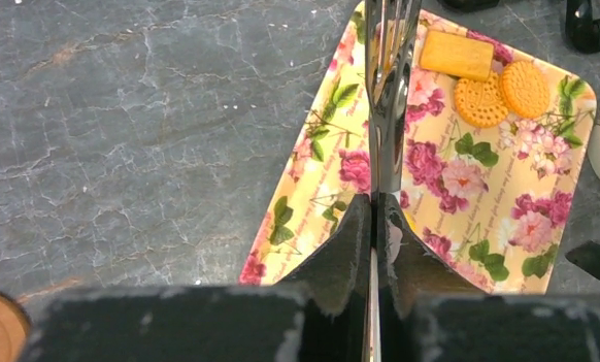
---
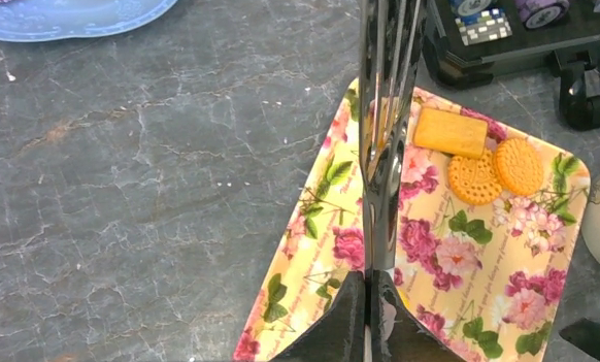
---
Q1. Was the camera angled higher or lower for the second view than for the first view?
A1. higher

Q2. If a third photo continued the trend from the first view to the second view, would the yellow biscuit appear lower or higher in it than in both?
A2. lower

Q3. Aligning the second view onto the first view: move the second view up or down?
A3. up

